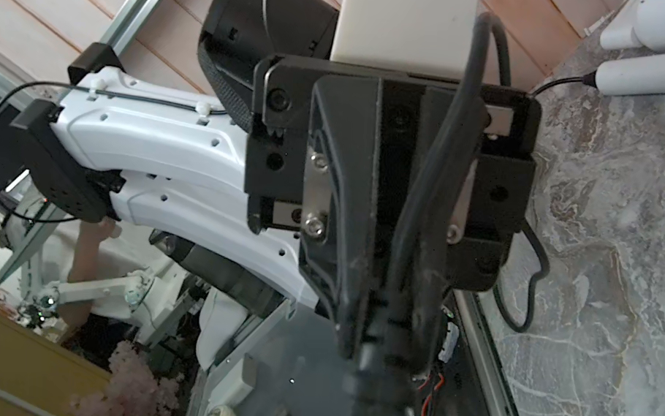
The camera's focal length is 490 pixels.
What's the camera's distance to point (220,219)? A rough figure will do. -> Point (220,219) sits about 0.42 m away.
If you measured straight from point (136,9) to point (161,7) with a ruler, what would you get? A rough figure will do. -> My estimate is 0.04 m.
Find the depth of point (136,9). A rough figure will do. -> The camera is 0.63 m from point (136,9).
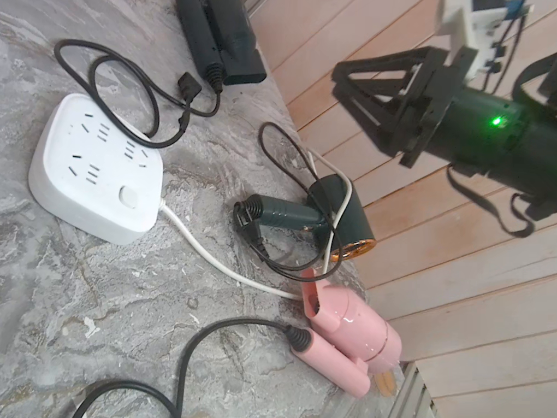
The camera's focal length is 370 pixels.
What's the camera's distance to point (431,223)? A rough figure will do. -> Point (431,223) sits about 0.69 m away.
If you measured straight from point (82,323) to point (503,292) with a ruler, what would you get? A rough figure will do. -> My estimate is 0.64 m.
Find the depth of point (82,323). A rough figure will do. -> The camera is 0.22 m from point (82,323).
